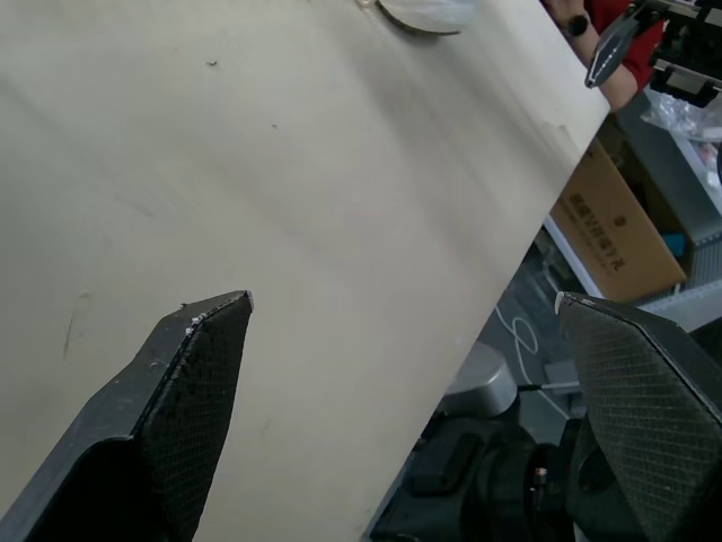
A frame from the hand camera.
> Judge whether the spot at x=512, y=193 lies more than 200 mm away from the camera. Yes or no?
Yes
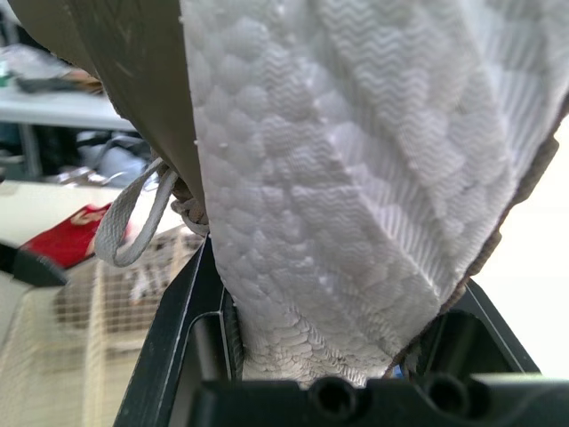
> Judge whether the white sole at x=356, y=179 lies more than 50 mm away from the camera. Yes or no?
Yes
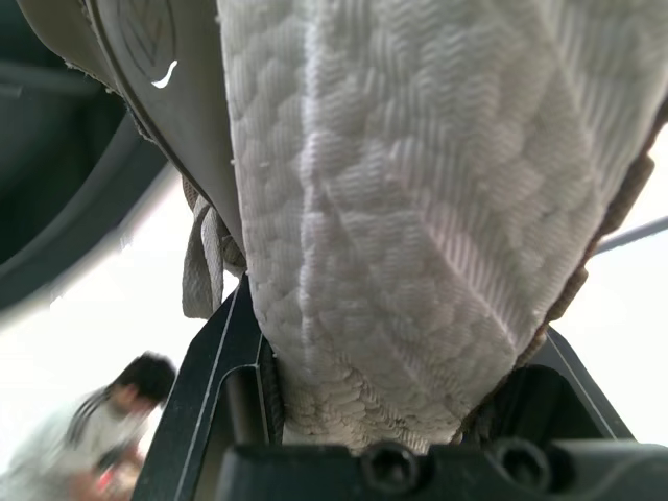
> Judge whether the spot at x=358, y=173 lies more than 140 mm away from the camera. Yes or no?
No
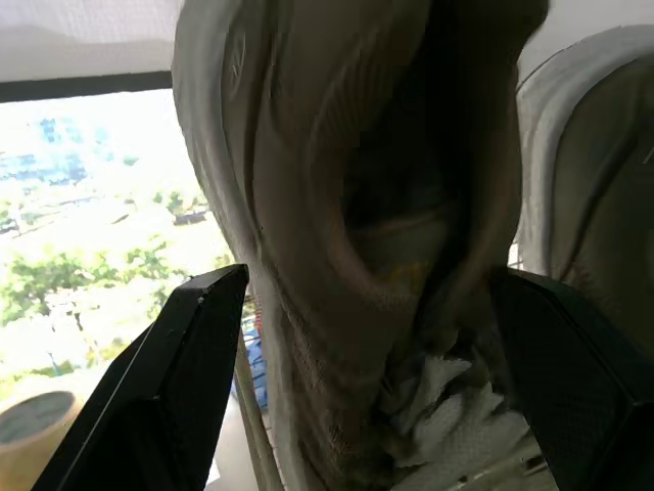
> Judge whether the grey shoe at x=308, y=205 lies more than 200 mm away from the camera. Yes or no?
No
